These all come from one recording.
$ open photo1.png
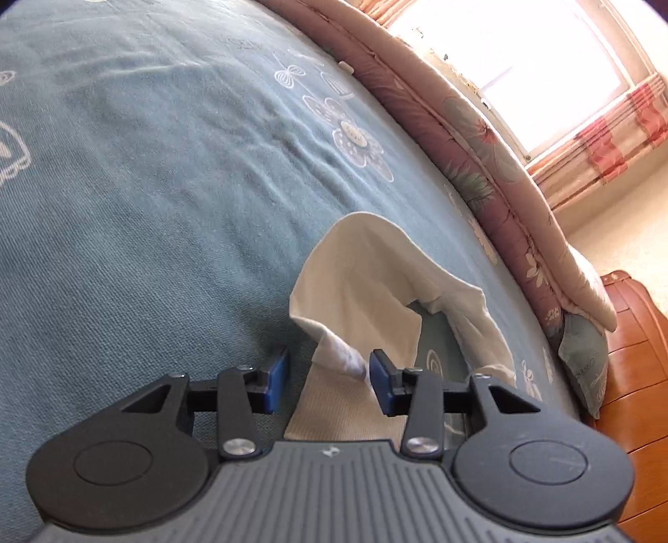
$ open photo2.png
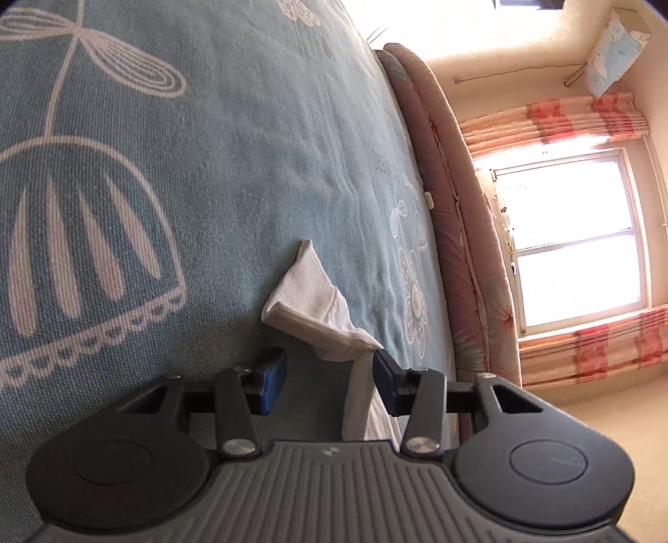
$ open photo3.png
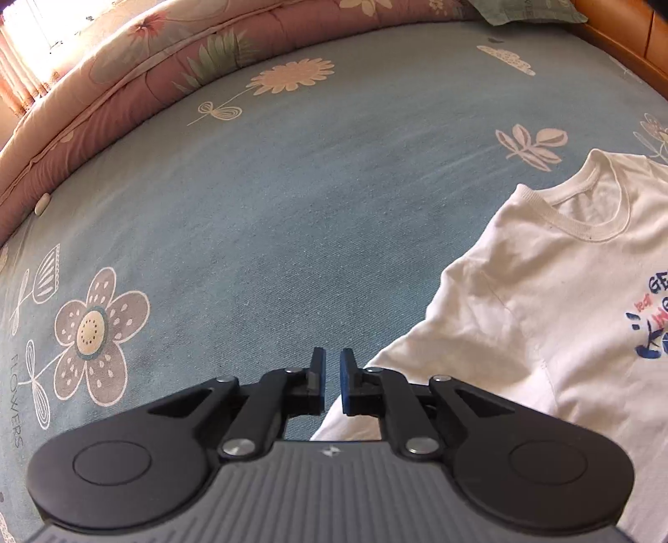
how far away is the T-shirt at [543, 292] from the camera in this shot About 20.6cm
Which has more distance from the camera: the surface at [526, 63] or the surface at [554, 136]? The surface at [526, 63]
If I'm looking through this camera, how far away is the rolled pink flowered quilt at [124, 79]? About 41.8cm
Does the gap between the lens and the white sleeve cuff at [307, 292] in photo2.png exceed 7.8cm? Yes
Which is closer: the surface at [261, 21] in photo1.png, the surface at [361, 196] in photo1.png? The surface at [361, 196] in photo1.png
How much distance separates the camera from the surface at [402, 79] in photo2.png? About 86.0cm
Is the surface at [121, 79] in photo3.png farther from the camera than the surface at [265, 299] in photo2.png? Yes
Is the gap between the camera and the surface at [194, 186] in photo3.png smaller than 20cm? No
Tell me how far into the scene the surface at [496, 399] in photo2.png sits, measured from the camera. About 8.3cm
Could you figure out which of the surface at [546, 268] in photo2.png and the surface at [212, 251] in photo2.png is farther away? The surface at [546, 268] in photo2.png
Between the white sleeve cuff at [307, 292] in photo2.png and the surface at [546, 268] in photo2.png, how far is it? About 267.7cm
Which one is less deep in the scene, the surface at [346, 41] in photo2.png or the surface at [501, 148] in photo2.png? The surface at [346, 41] in photo2.png
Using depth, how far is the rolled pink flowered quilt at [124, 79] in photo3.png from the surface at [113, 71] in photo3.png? About 3.4cm
